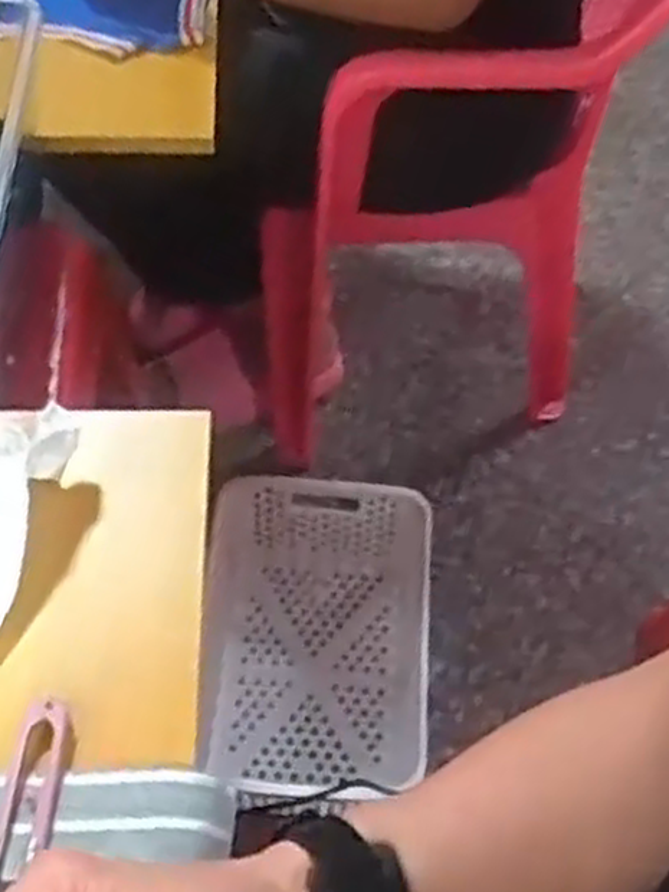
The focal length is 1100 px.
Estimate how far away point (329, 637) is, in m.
1.013
